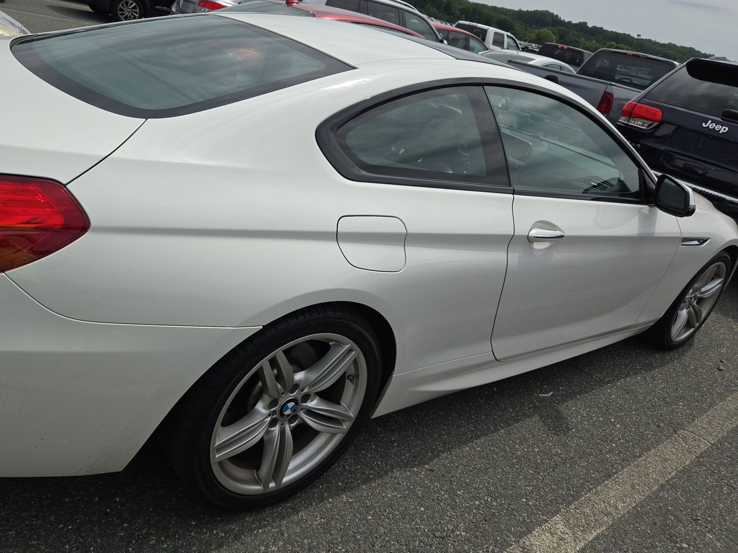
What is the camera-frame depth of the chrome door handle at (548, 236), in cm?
202.6
